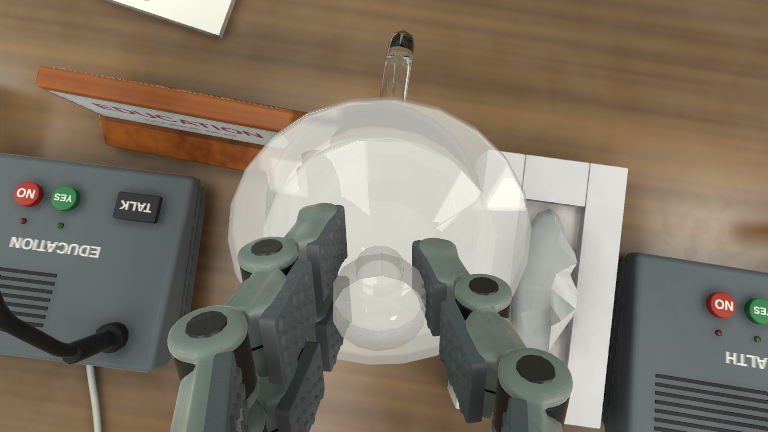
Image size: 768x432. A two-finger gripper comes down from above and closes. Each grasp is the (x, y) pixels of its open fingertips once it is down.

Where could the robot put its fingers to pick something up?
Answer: [[132, 235], [146, 182]]

